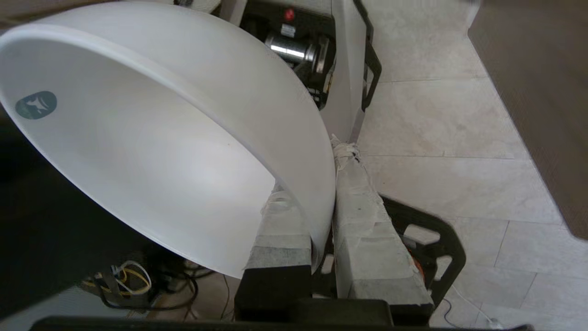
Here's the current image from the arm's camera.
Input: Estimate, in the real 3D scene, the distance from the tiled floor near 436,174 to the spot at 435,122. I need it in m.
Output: about 0.254 m
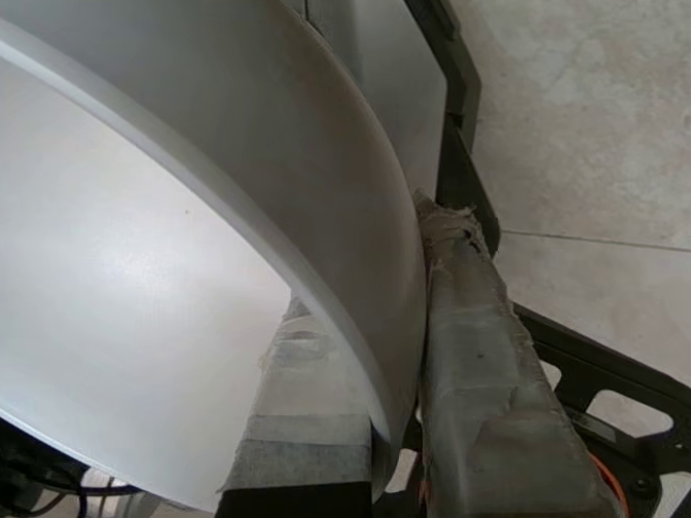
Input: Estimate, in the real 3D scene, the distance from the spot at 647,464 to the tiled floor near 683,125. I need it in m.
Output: about 0.451 m
